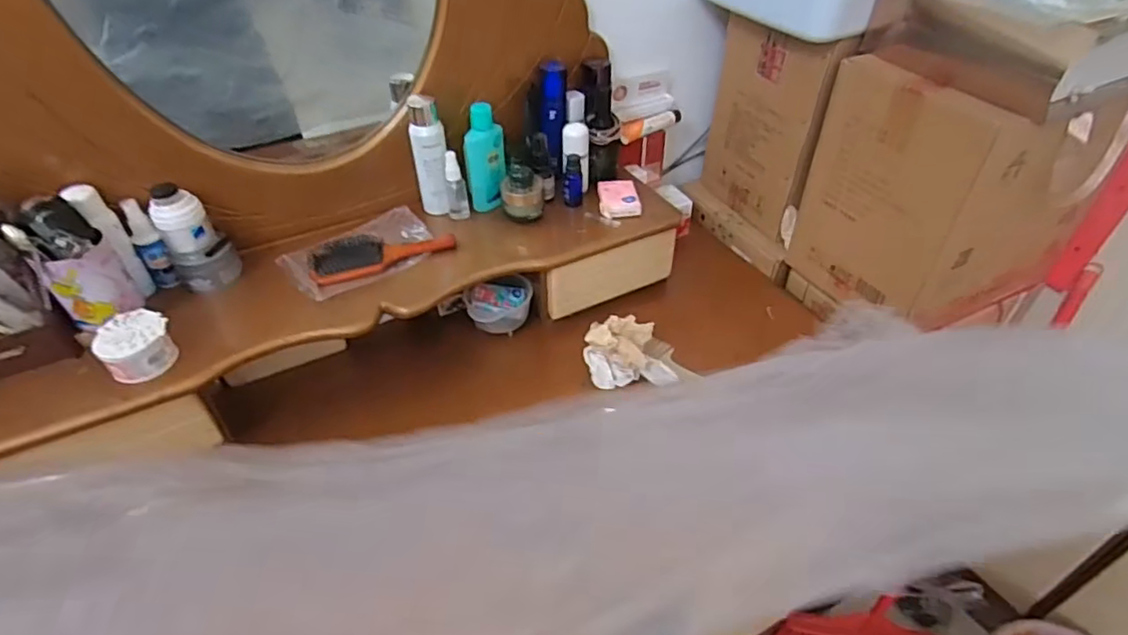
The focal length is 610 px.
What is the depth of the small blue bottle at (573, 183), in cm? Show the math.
Edges: (573, 153), (573, 207)
True size ≈ 8.1 cm
Apparent size = 207 − 153 = 54 px
Distance = focal length × true size / apparent size = 610 × 8.1 / 54 = 91.5 cm
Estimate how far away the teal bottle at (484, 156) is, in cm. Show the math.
Edges: (479, 100), (490, 211)
True size ≈ 16.1 cm
Apparent size = √((490 − 479)² + (211 − 100)²) = 112 px
Distance = focal length × true size / apparent size = 610 × 16.1 / 112 = 87.7 cm
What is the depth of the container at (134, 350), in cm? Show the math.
Edges: (90, 348), (169, 321)
True size ≈ 9.1 cm
Apparent size = √((169 − 90)² + (348 − 321)²) = 83 px
Distance = focal length × true size / apparent size = 610 × 9.1 / 83 = 66.9 cm
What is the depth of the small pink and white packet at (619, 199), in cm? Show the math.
Edges: (598, 202), (641, 202)
True size ≈ 6.4 cm
Apparent size = 641 − 598 = 43 px
Distance = focal length × true size / apparent size = 610 × 6.4 / 43 = 90.8 cm
